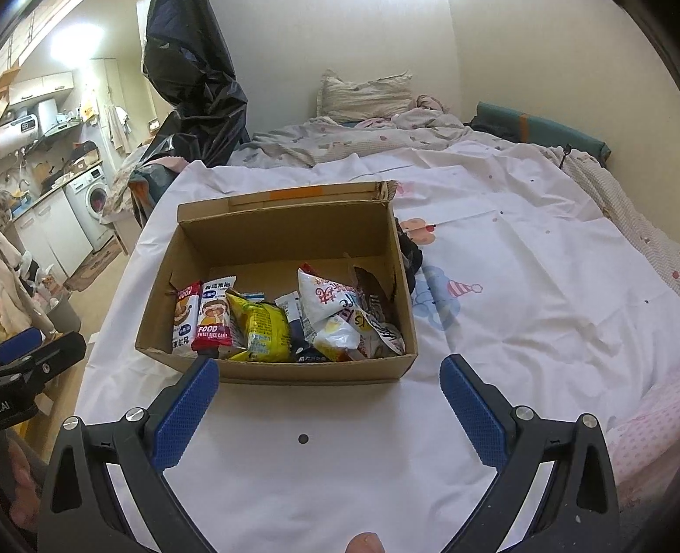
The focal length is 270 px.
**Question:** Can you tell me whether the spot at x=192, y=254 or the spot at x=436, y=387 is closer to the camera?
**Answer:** The spot at x=436, y=387.

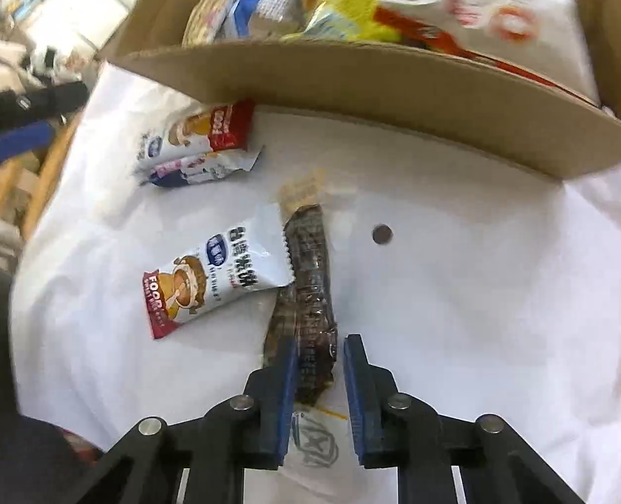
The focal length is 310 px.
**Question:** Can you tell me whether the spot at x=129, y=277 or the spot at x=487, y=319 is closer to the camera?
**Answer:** The spot at x=487, y=319.

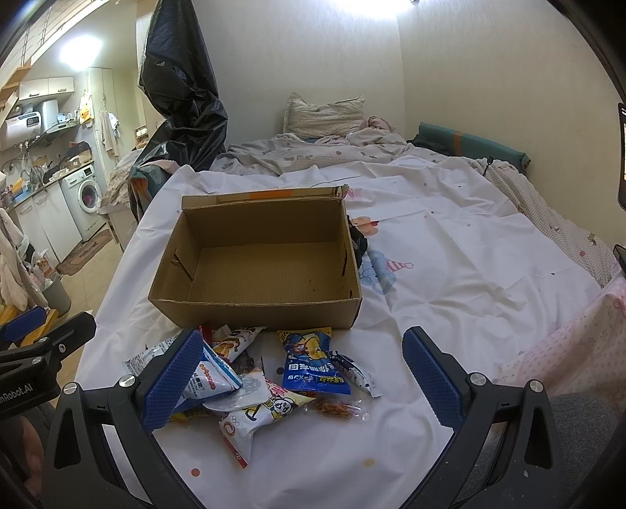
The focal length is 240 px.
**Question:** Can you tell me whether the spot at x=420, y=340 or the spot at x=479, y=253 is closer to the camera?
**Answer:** The spot at x=420, y=340.

